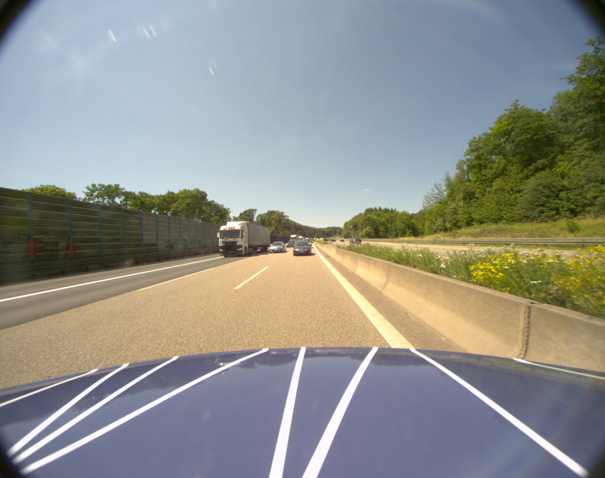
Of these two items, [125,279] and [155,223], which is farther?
[155,223]

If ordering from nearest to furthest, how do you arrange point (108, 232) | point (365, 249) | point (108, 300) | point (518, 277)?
point (518, 277), point (108, 300), point (365, 249), point (108, 232)

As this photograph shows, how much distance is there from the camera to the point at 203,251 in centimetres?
2879

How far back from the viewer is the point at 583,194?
21.7 meters

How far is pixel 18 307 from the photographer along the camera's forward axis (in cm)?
625

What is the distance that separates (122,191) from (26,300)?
5637 cm

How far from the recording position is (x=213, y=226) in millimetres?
35447

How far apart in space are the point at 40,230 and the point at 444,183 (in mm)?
75457

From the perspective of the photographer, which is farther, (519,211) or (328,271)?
(519,211)

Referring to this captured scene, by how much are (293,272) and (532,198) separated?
32.4 meters

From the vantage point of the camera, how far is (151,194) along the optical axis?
2532 inches

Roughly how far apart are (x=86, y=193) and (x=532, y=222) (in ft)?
267

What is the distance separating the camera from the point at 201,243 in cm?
3120

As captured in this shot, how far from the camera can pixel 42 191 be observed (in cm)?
4497

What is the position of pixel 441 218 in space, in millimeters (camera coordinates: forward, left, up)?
(42538, -27589, 4595)

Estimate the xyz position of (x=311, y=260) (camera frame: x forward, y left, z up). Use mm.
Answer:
(16867, -633, -1483)

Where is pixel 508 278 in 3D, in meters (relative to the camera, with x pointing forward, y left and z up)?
(3.07, -2.95, -0.53)

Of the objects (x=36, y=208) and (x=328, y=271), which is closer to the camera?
(x=328, y=271)

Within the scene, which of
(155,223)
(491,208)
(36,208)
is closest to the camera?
(36,208)

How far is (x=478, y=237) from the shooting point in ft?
89.7

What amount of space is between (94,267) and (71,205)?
451cm

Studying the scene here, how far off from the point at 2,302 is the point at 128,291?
3559 mm

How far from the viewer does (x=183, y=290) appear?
7627 mm
